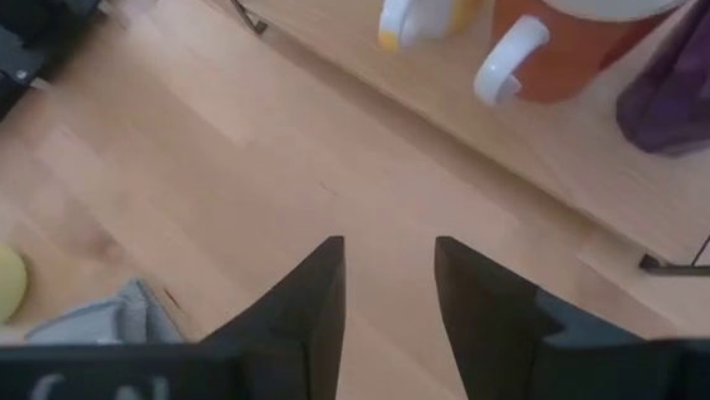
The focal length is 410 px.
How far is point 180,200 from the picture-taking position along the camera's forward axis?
38.2cm

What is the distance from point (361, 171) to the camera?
357 millimetres

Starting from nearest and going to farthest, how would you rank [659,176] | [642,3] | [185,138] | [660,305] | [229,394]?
[229,394]
[642,3]
[659,176]
[660,305]
[185,138]

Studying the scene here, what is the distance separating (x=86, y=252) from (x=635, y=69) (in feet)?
1.626

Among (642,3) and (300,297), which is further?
(642,3)

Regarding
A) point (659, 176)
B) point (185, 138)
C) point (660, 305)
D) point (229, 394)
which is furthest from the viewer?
point (185, 138)

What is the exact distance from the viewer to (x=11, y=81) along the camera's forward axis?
1.390ft

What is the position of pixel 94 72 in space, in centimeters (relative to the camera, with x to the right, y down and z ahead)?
(-27.8, -13.7, 42.6)

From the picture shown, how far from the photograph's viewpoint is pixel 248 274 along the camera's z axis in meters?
0.358

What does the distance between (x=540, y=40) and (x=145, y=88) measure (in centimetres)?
37.5

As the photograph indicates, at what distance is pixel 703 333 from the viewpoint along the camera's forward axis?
293 mm

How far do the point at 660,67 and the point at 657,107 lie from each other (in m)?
0.026

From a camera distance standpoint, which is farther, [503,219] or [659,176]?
[503,219]

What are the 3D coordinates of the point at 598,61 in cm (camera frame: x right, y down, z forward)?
(13.9, -7.9, 22.8)

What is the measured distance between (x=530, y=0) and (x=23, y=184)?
1.613 feet

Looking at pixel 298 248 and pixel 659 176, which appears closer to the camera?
pixel 659 176

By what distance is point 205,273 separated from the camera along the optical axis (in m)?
0.365

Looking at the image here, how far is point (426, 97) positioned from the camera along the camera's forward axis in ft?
1.029

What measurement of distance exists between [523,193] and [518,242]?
0.040 meters

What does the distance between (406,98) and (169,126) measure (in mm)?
239

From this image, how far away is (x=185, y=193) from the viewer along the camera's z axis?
15.06 inches

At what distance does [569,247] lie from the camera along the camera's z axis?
31.8 cm

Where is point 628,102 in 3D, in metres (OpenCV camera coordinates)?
(0.186, -0.066, 0.272)
